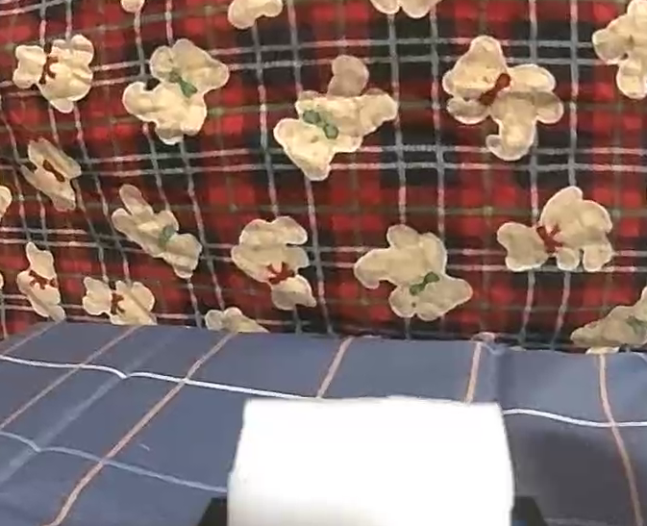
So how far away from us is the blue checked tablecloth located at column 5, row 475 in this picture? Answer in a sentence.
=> The depth of the blue checked tablecloth located at column 5, row 475 is 26.8 cm.
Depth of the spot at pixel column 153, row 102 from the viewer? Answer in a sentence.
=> The spot at pixel column 153, row 102 sits 38.3 cm from the camera.
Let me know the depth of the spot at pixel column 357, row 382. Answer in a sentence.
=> In this image, the depth of the spot at pixel column 357, row 382 is roughly 35.9 cm.
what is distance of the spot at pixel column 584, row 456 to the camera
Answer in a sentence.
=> In this image, the depth of the spot at pixel column 584, row 456 is roughly 27.1 cm.
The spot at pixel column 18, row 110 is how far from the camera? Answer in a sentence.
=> The spot at pixel column 18, row 110 sits 41.1 cm from the camera.
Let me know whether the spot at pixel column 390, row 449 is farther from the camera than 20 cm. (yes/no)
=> no
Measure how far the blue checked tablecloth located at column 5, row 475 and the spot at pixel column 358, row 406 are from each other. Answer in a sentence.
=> The estimated distance from the spot at pixel column 358, row 406 to the blue checked tablecloth located at column 5, row 475 is 24.7 cm.
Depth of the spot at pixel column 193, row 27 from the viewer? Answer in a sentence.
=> The spot at pixel column 193, row 27 has a depth from the camera of 36.0 cm.
